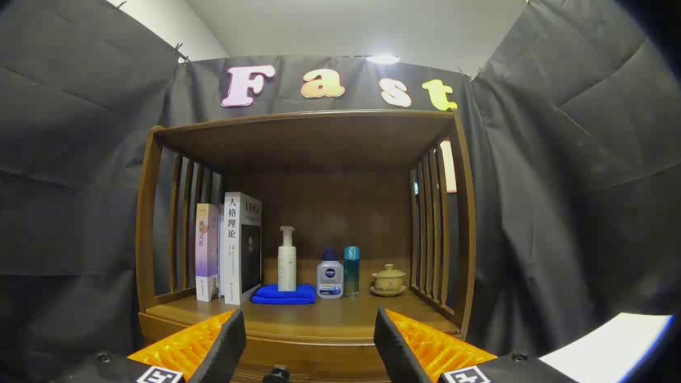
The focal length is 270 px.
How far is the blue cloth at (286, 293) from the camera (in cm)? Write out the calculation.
Actual size ~ 13.0 cm
Opposite edges: (255, 293), (315, 293)
Apparent size = 315 - 255 = 60 px
Depth = focal length * actual size / apparent size = 270 * 13.0 / 60 = 58.5 cm
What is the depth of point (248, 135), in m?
0.483
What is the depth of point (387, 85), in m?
1.430
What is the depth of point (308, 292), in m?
0.558
